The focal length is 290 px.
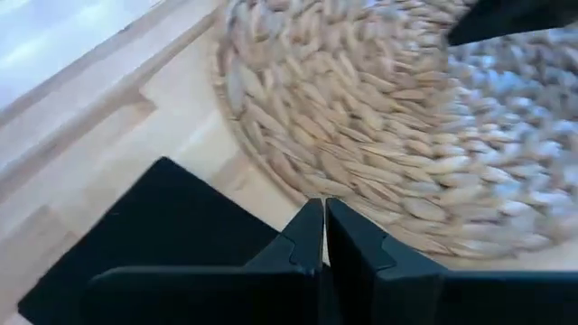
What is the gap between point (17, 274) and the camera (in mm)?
174

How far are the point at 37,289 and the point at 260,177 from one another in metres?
0.148

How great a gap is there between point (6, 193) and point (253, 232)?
16.7 cm

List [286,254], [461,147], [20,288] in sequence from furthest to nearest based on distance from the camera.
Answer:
[461,147], [20,288], [286,254]

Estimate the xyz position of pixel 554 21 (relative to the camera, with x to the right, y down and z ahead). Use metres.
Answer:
(0.184, -0.101, 0.203)

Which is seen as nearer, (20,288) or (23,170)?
(20,288)

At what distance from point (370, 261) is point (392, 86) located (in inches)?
8.60

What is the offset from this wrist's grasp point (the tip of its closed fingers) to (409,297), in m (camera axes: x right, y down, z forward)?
(0.007, 0.001, -0.067)

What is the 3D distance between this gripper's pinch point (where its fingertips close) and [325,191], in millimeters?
101

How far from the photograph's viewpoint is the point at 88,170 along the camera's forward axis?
0.666 feet

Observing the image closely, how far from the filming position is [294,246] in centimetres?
6.9

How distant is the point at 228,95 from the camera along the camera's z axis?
23.2 cm

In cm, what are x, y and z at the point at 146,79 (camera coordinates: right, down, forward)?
(-11.8, -6.9, 23.6)

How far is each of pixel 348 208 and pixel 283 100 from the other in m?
0.154

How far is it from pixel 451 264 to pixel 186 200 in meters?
0.185

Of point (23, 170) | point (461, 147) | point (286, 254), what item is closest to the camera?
point (286, 254)

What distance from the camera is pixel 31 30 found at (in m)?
0.249

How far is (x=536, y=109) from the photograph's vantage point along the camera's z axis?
10.08 inches

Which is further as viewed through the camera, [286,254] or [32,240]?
[32,240]

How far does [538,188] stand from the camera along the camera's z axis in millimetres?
229

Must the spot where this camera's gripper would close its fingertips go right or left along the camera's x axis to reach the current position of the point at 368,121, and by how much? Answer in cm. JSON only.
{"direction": "right", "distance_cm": 5.1}

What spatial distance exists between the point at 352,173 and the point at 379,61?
11.1 centimetres

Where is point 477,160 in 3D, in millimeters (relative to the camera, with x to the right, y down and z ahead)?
(151, -4, 235)

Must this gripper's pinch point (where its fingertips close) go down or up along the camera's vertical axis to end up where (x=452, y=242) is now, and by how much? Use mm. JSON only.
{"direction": "down", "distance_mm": 36}

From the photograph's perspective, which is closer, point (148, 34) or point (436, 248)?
point (436, 248)

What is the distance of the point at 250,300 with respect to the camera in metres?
0.035

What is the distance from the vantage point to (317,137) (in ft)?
0.729
